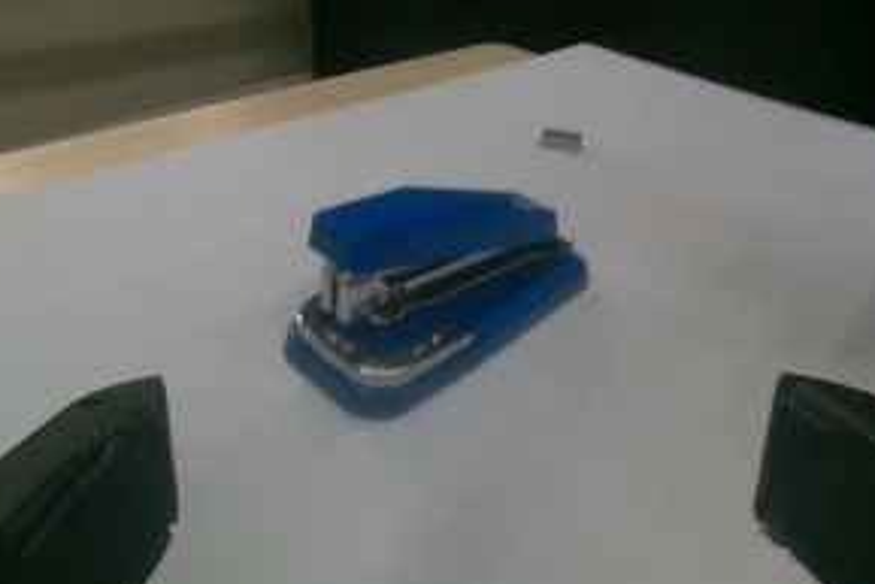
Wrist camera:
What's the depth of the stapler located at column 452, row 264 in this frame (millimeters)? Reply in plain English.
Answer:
The z-distance from the camera to the stapler located at column 452, row 264 is 245 millimeters.
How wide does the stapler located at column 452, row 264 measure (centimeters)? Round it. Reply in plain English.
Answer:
Measured across, the stapler located at column 452, row 264 comes to 7 centimeters.
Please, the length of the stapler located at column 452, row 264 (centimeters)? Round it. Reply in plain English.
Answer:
The estimated length of the stapler located at column 452, row 264 is 11 centimeters.
